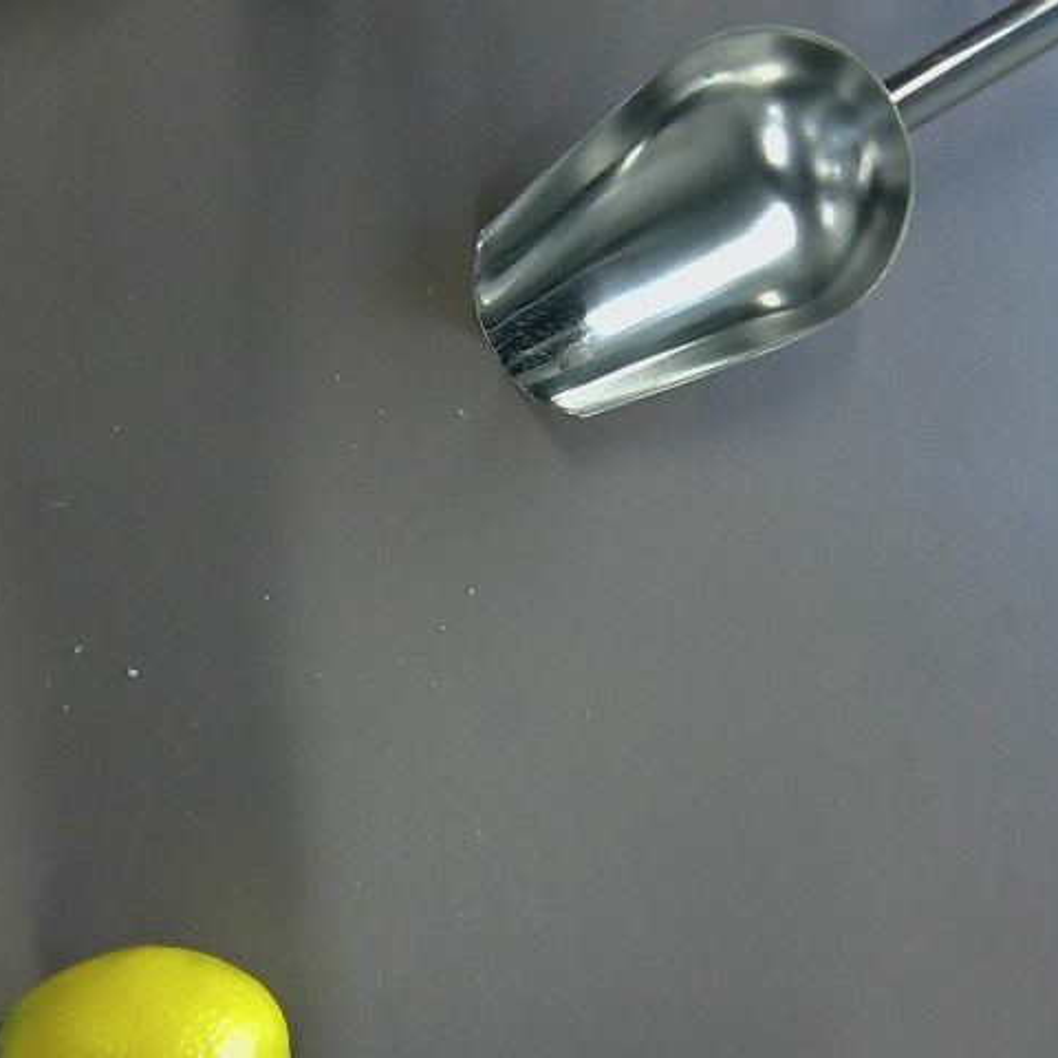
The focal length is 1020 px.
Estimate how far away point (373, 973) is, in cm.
36.1
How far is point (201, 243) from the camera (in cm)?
34.1
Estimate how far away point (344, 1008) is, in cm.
36.1
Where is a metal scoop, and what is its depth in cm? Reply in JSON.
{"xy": [697, 208], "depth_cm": 33.4}
